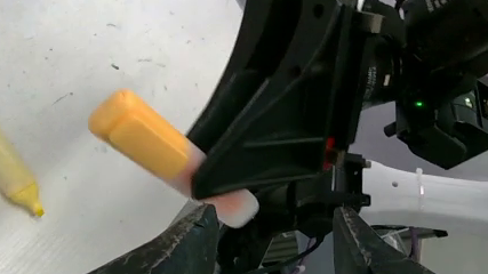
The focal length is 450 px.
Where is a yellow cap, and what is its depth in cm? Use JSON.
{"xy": [124, 121], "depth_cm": 17.7}
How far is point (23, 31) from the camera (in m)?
0.370
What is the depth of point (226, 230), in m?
0.507
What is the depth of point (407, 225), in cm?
50.2
